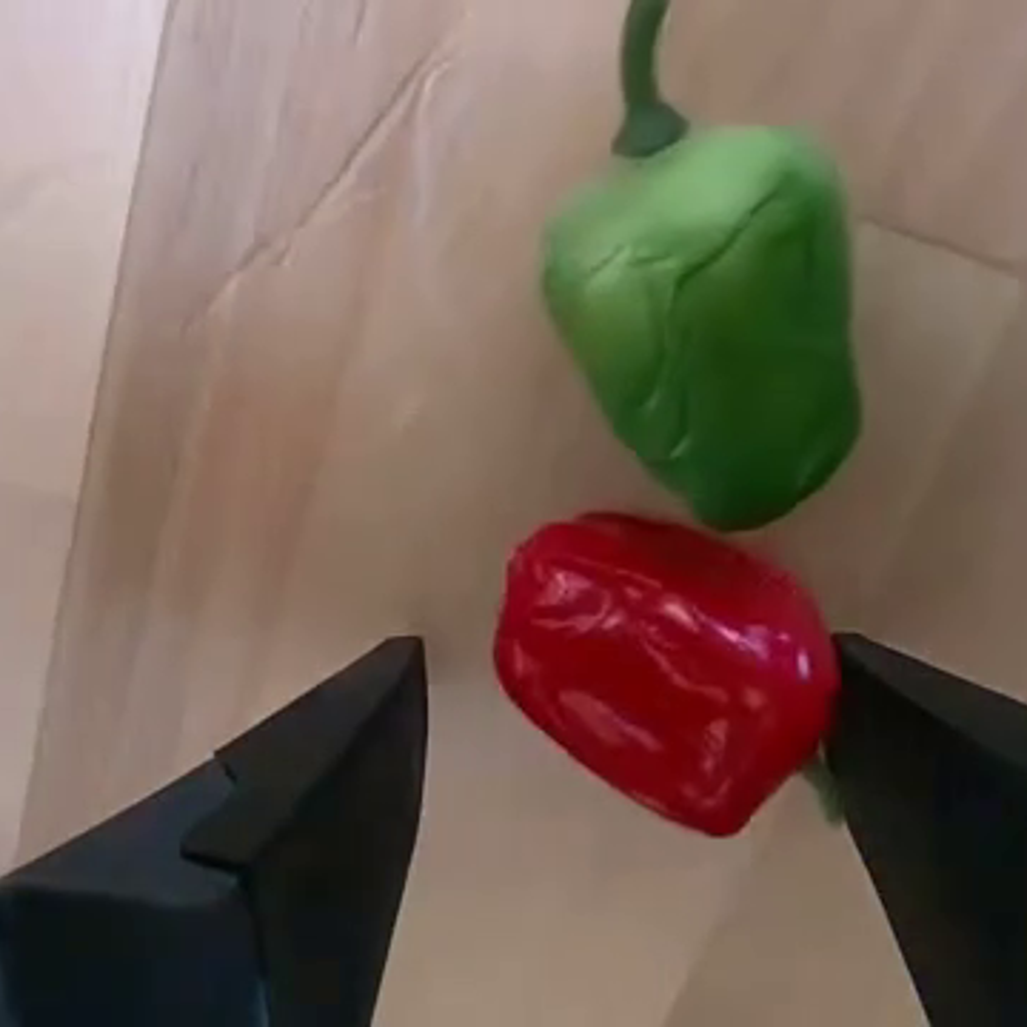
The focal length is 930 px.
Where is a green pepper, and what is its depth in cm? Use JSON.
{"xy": [697, 275], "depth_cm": 7.6}
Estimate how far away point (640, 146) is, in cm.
9.6
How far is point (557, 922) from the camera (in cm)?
13.1
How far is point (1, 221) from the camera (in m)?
0.10
